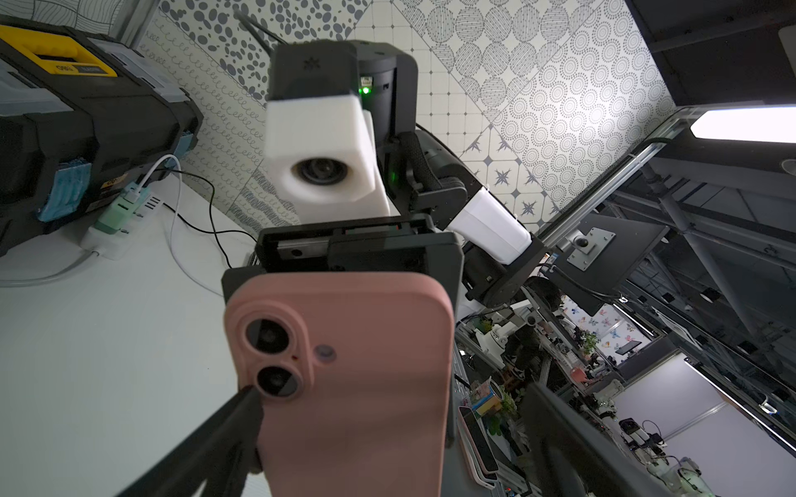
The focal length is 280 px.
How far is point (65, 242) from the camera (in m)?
0.40
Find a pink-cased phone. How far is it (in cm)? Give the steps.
Location: (341, 342)
Edges: (239, 384), (449, 384)
Span in pixels = 449 - 239 = 210 px
True span ~ 7.0 cm
Depth = focal length * true span / span in pixels = 280 * 7.0 / 210 = 9.3 cm
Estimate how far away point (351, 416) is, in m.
0.10
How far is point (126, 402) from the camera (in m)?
0.33
